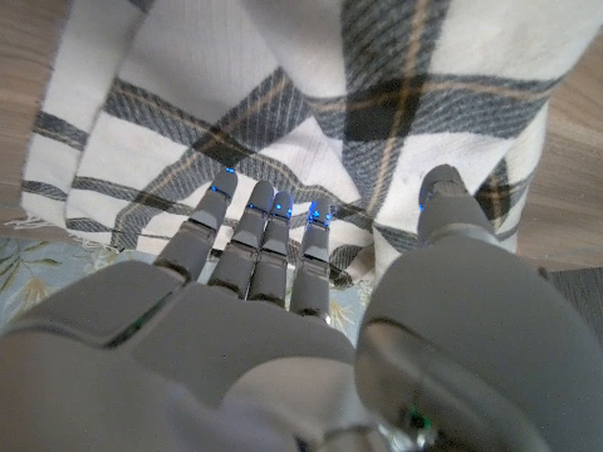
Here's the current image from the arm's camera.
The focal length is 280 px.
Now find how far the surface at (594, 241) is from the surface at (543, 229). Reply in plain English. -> Roughly 138 mm.
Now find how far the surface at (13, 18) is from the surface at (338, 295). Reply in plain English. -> Roughly 749 mm.
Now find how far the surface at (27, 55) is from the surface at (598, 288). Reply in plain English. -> Roughly 2330 mm.
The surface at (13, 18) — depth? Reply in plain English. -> 131 mm, roughly.
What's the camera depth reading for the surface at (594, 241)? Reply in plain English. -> 476 mm or so.
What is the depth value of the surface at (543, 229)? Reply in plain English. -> Somewhere near 423 mm.
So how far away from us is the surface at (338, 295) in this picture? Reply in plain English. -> 786 mm, roughly.
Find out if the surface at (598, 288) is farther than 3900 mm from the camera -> nope
